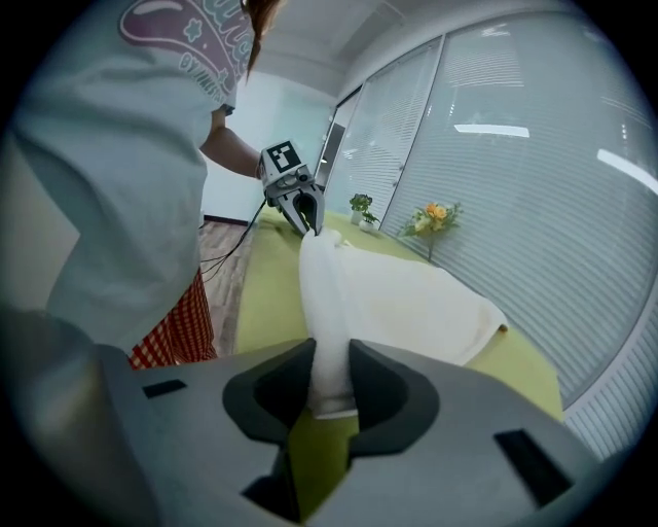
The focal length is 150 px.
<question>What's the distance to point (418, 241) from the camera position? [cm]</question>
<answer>Depth: 61.7 cm.</answer>
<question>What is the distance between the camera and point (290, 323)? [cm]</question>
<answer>12.8 cm from the camera.</answer>
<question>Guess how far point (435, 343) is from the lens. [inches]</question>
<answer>I'd say 5.5 in.</answer>
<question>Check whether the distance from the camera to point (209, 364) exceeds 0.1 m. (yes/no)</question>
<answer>no</answer>
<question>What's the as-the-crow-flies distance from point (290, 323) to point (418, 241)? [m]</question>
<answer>Somewhere around 0.657 m.</answer>
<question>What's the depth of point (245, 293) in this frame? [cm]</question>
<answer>Depth: 14.0 cm.</answer>
